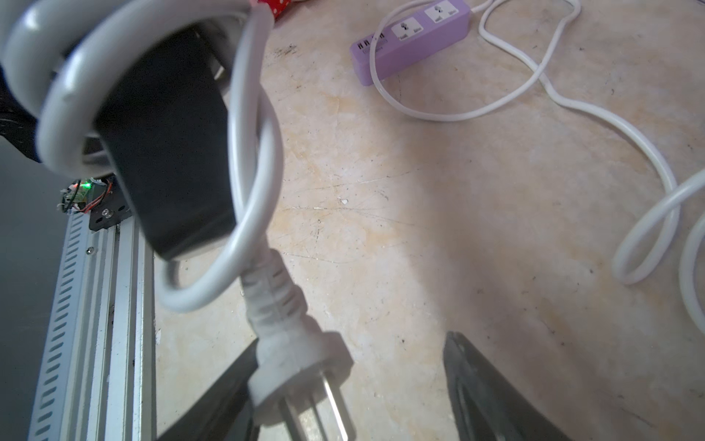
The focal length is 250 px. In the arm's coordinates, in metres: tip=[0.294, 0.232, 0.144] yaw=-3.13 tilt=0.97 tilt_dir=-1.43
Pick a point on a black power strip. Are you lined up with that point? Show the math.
Black power strip: pixel (167, 152)
Going straight down, the gripper lands at: (356, 357)
Error right in the image ~ -0.041 m
Error up in the image ~ 0.045 m
Image right, in the arm's axes = (cos(yaw), sin(yaw)) = (cos(-3.13), sin(-3.13)) = (-1.000, -0.012)
Image up, in the arm's axes = (-sin(yaw), cos(yaw)) = (0.012, -1.000)
Move = error right * image right + error up * image up = -0.041 * (-1.000, -0.012) + 0.045 * (0.012, -1.000) = (0.042, -0.045) m
New position = tip + move = (0.294, 0.232) + (0.042, -0.045) = (0.336, 0.187) m
Distance to move = sqrt(0.042**2 + (-0.045)**2) = 0.062 m
Lined up (within 0.02 m)? 0.062 >= 0.02, so no
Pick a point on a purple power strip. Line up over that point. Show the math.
Purple power strip: pixel (412, 38)
Going straight down, the gripper lands at: (356, 357)
Error right in the image ~ 0.055 m
Error up in the image ~ 0.344 m
Image right, in the arm's axes = (cos(yaw), sin(yaw)) = (cos(-3.13), sin(-3.13)) = (-1.000, -0.012)
Image up, in the arm's axes = (-sin(yaw), cos(yaw)) = (0.012, -1.000)
Move = error right * image right + error up * image up = 0.055 * (-1.000, -0.012) + 0.344 * (0.012, -1.000) = (-0.051, -0.345) m
New position = tip + move = (0.294, 0.232) + (-0.051, -0.345) = (0.243, -0.113) m
Distance to move = sqrt((-0.051)**2 + (-0.345)**2) = 0.349 m
Lined up already (within 0.02 m)? 0.349 >= 0.02, so no
